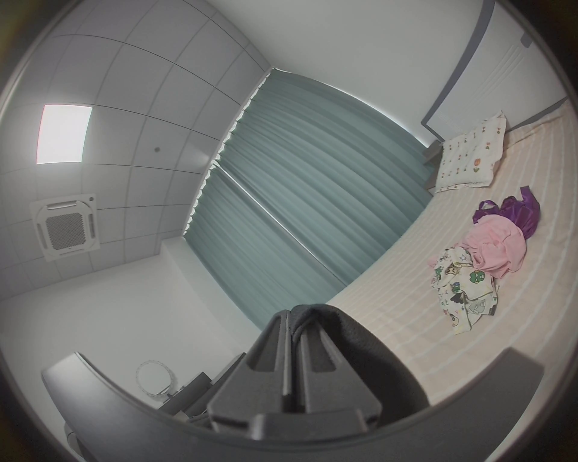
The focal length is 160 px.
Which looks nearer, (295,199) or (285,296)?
(295,199)

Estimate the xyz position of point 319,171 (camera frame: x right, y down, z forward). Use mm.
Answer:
(346, -661, 1641)

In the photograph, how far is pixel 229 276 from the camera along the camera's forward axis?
2.440 metres

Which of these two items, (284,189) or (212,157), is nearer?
(284,189)

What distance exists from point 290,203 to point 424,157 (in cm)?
157.1

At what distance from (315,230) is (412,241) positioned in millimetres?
1035

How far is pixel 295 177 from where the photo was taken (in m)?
1.760

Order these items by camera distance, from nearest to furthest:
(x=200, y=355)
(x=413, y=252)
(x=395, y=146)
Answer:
(x=413, y=252)
(x=395, y=146)
(x=200, y=355)

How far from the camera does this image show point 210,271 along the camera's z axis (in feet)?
8.578

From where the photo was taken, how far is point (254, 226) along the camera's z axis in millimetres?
2083

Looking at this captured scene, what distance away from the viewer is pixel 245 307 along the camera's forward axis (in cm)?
242.6

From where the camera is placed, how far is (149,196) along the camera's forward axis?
1701mm

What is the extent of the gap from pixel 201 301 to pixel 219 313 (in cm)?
34.6

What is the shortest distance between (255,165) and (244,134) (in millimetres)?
519

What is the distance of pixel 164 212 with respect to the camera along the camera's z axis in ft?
6.905

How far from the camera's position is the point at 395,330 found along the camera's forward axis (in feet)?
1.544

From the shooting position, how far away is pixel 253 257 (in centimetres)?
217.8

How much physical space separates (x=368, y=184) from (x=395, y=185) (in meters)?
0.287

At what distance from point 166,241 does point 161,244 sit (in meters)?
0.134

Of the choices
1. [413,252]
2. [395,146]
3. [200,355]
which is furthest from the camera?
[200,355]

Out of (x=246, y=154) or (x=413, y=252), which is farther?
(x=246, y=154)

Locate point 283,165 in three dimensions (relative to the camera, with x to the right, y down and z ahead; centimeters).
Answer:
(-6.5, -78.9, 179.4)

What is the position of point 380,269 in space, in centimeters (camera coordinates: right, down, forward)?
(67.7, 27.6, 102.6)
